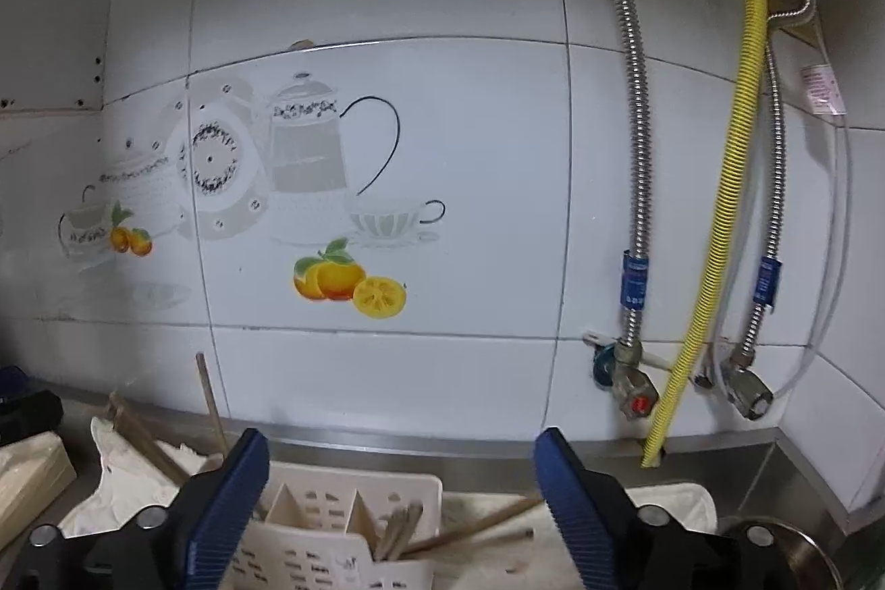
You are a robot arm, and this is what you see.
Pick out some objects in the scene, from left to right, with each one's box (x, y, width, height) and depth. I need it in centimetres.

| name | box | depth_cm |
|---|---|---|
| metal valve | [593, 342, 66, 78] | 31.4 |
| metal valve | [719, 347, 55, 74] | 25.6 |

